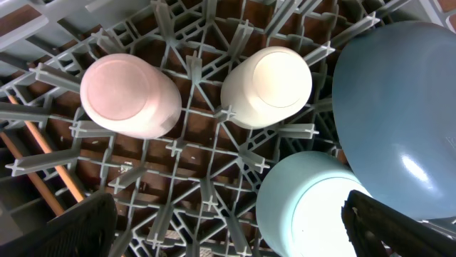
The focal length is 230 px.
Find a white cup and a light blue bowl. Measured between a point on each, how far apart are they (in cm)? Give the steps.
White cup: pixel (266, 88), depth ~ 17.6 cm
Light blue bowl: pixel (395, 79), depth ~ 18.5 cm
Gap in the image plane ~ 10.6 cm
Depth gap = 18.5 - 17.6 = 0.9 cm
Straight-line distance = sqrt(gap in the image plane**2 + depth gap**2) = sqrt(10.6**2 + 0.9**2) = 10.6 cm
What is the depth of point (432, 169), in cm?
17.3
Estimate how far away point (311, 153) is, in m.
0.239
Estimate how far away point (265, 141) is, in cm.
27.6
